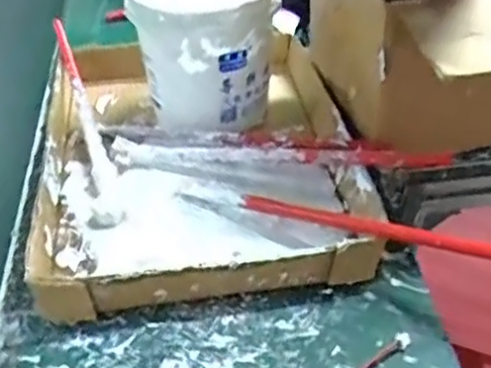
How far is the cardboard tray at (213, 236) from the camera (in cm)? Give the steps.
Opposite edges: (33, 209), (384, 209)
Actual span ≈ 29.2 cm
Span in pixels = 384 - 33 = 351 px
Focal length ≈ 660 px
Depth = focal length × actual span / span in pixels = 660 × 29.2 / 351 = 54.9 cm
